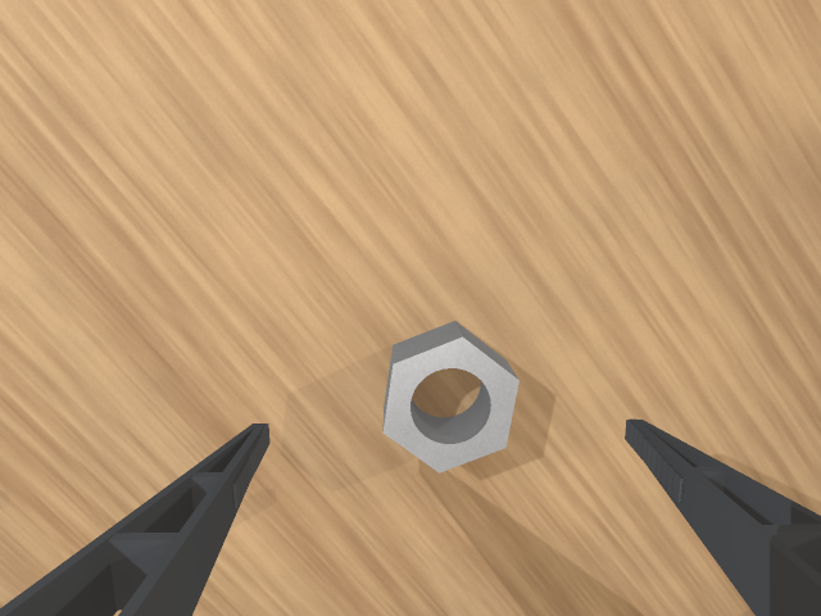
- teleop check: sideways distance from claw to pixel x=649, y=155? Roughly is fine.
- right 7 cm
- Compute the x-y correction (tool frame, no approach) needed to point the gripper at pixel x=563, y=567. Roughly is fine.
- right 5 cm / down 8 cm
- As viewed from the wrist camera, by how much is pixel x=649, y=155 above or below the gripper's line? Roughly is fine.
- up 7 cm
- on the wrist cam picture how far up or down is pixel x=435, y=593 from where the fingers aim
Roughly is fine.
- down 9 cm
